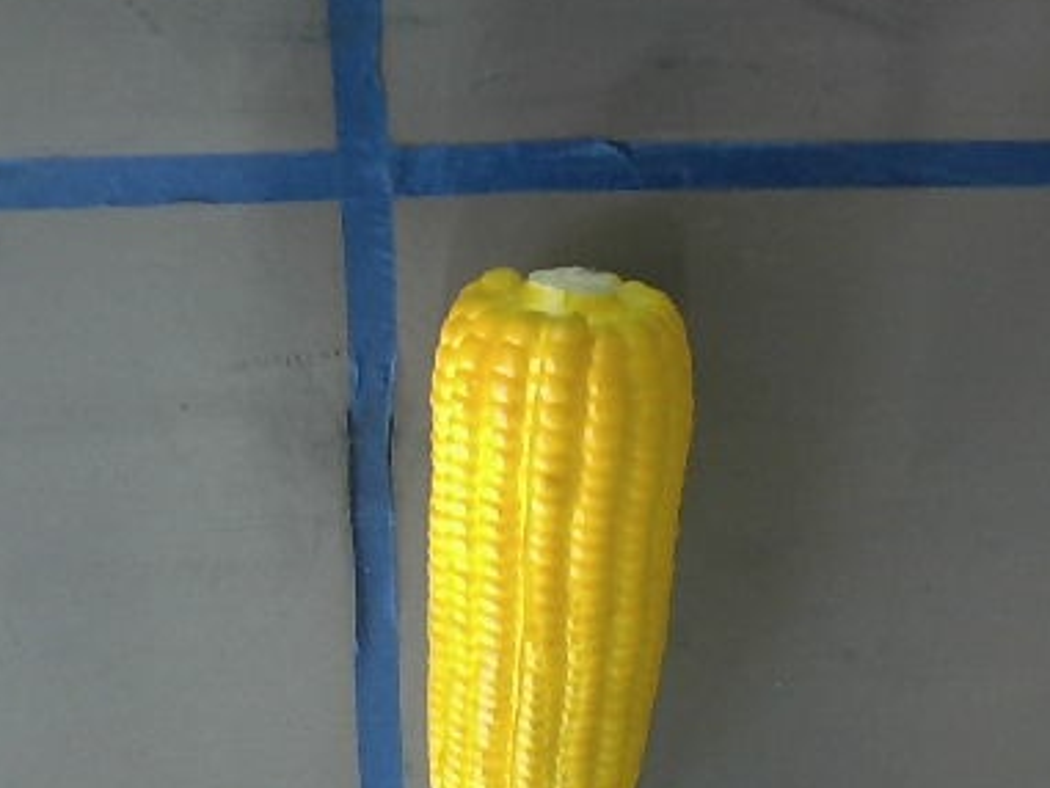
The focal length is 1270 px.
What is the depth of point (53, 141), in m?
0.24
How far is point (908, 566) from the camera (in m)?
0.30
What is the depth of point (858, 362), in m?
0.28
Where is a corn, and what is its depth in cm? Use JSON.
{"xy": [560, 406], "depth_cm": 22.7}
